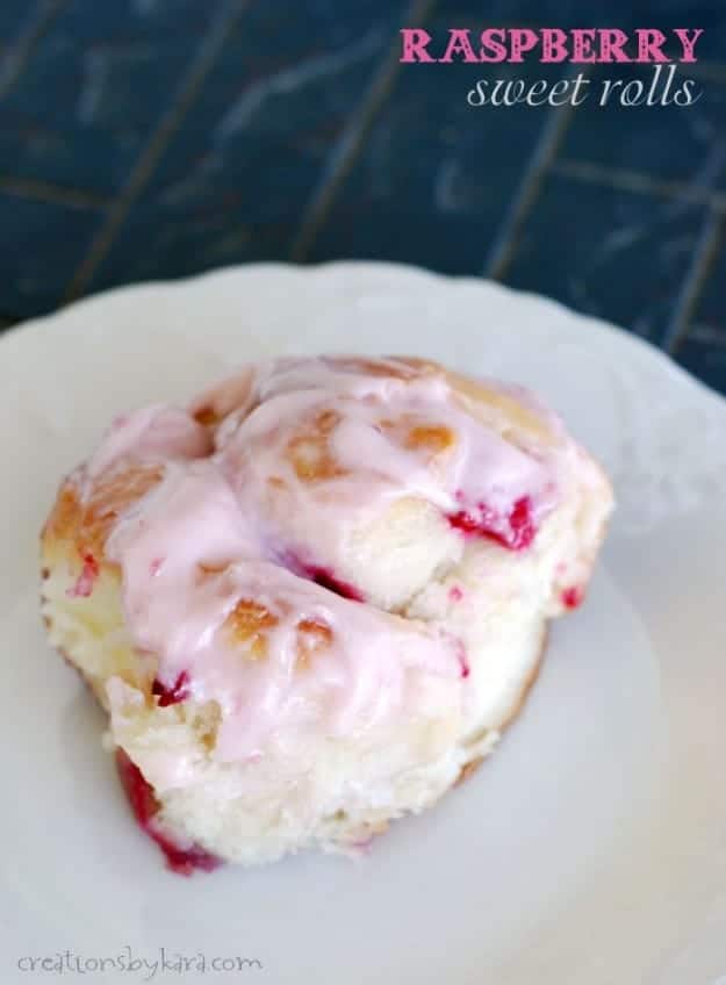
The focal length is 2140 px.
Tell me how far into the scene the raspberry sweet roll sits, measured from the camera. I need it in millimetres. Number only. 337
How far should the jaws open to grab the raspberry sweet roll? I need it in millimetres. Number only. 88
